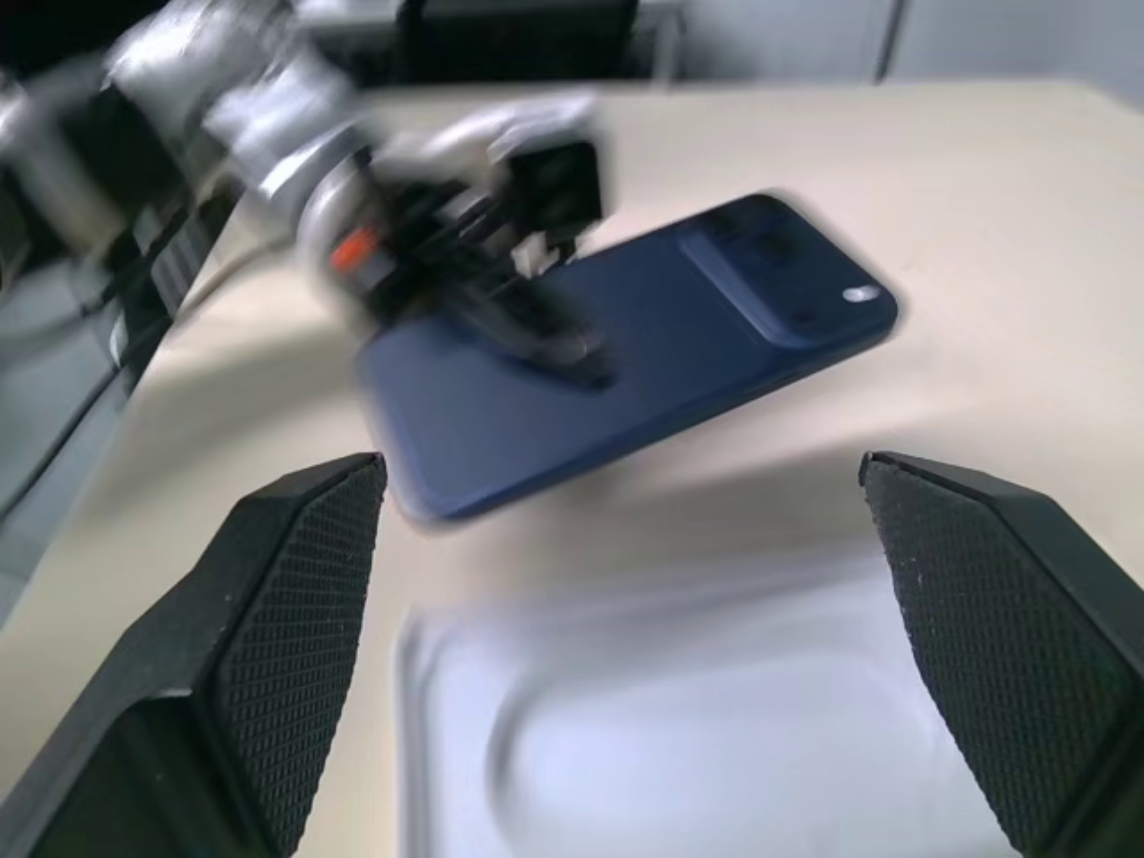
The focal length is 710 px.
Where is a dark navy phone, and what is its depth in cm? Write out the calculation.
Position in the image: (733, 302)
Edge pixels: (383, 440), (857, 264)
Apparent size = sqrt((857 - 383)^2 + (440 - 264)^2) = 506 px
Real size ≈ 15.1 cm
Depth = focal length * real size / apparent size = 710 * 15.1 / 506 = 21.2 cm
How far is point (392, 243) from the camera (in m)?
0.237
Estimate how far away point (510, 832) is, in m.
0.171
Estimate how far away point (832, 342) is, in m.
0.196
